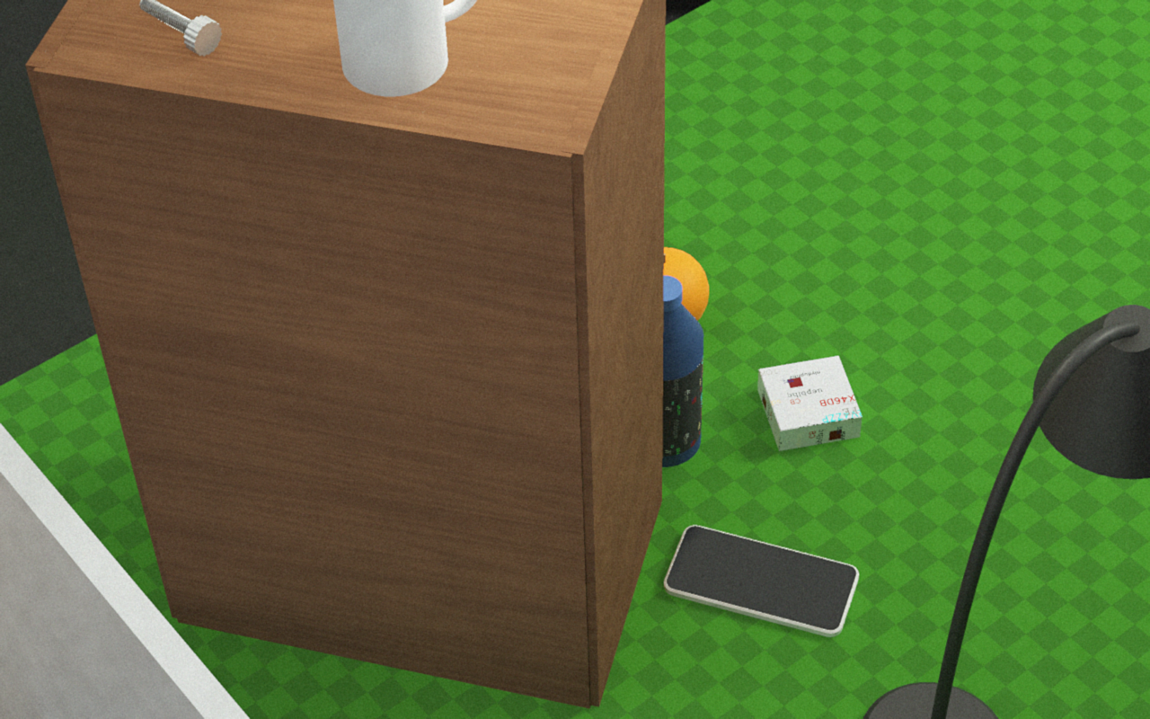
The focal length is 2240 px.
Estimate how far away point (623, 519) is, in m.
1.761
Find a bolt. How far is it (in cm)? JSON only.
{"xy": [194, 30], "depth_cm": 142.4}
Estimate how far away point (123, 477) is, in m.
1.986
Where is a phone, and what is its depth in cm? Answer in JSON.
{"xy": [762, 581], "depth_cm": 188.1}
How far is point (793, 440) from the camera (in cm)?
198.1
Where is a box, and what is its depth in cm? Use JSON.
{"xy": [809, 403], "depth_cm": 198.7}
